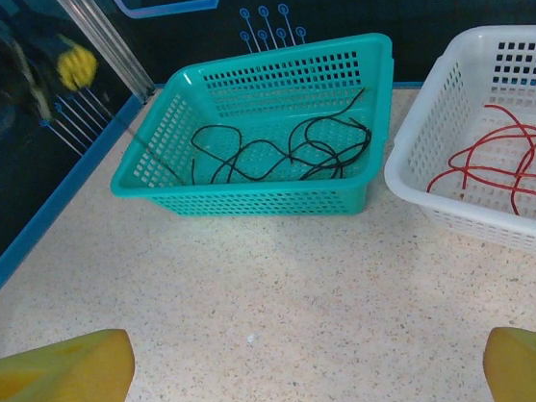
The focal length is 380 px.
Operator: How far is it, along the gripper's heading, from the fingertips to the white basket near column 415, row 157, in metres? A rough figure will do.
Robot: Approx. 0.30 metres
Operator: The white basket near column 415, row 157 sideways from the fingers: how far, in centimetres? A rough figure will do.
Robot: Right by 11 centimetres
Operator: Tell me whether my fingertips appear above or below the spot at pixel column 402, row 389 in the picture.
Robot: Above
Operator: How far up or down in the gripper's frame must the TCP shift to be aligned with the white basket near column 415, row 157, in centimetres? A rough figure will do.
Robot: Down by 5 centimetres
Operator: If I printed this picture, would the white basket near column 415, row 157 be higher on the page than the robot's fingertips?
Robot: Yes
